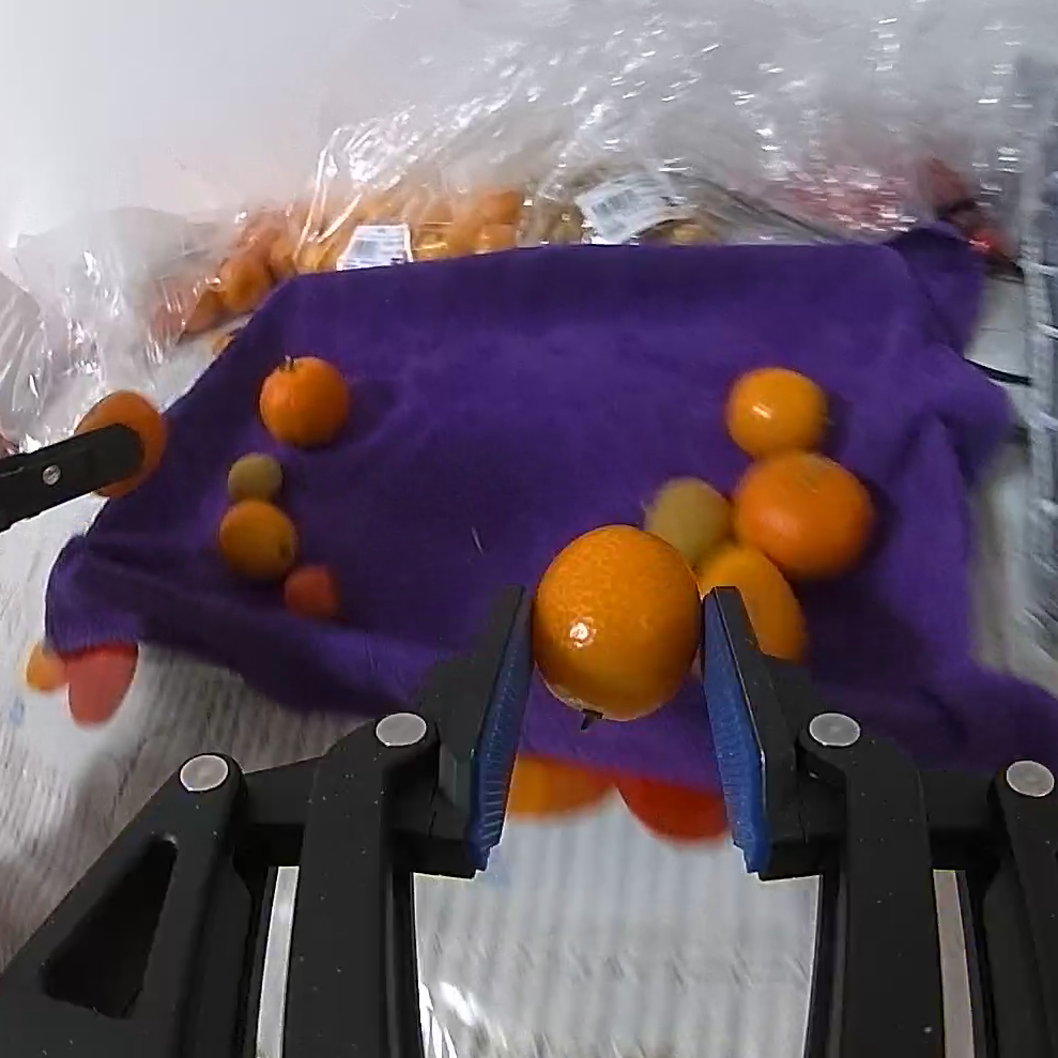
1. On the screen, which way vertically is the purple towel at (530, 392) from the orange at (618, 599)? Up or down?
up
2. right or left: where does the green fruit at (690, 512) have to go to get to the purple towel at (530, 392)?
left
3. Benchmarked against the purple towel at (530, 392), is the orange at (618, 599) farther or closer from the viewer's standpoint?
closer
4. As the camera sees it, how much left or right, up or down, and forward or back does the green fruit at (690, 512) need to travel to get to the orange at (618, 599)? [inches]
left: 0.9, down: 0.2, back: 3.5
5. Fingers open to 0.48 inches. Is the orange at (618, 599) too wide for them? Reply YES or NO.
YES
